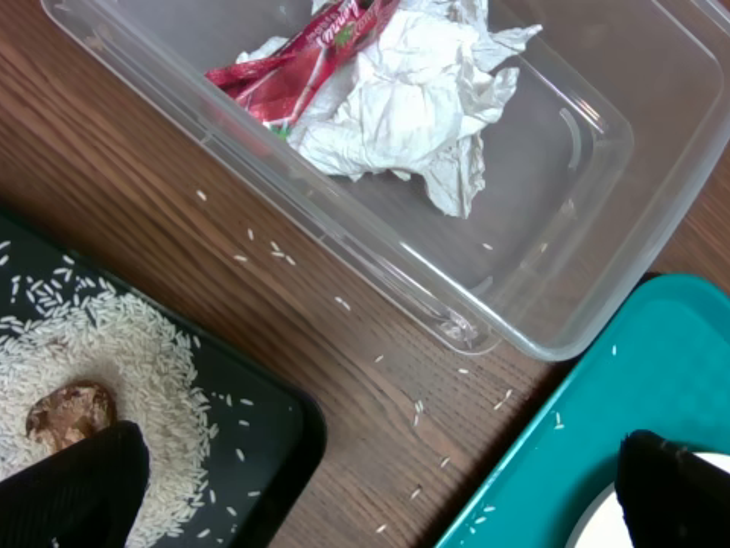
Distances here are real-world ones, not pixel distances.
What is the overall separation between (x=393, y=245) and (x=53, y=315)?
186 mm

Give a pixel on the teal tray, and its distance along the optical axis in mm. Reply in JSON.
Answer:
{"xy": [612, 396], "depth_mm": 298}

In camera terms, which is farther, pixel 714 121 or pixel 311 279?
pixel 311 279

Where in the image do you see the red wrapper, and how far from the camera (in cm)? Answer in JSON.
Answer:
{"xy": [300, 54], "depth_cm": 24.1}

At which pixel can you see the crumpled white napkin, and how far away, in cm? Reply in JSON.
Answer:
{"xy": [414, 108], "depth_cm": 25.4}

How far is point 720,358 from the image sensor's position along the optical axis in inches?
12.25

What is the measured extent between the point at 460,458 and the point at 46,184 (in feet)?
0.900

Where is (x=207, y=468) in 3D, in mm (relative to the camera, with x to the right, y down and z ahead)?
(-83, 102, 262)

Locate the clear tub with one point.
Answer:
[628, 166]

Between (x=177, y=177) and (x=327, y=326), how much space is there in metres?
0.118

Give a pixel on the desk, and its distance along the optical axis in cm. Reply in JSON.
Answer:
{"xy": [352, 350], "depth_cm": 28.2}

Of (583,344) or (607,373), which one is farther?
(607,373)

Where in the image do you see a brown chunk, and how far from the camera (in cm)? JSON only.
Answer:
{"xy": [69, 411], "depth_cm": 24.4}

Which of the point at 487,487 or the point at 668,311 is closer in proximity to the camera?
the point at 487,487

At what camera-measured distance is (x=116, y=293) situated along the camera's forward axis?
10.40 inches

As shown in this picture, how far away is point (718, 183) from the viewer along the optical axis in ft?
1.083

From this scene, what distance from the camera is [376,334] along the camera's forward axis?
0.285 metres

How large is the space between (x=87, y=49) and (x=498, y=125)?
240mm

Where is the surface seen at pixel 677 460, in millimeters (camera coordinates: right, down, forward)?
(50, 30, 77)

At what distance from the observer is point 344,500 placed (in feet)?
0.895

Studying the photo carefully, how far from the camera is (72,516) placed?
0.076m

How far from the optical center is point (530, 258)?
29.7cm

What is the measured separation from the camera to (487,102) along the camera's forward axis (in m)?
0.268
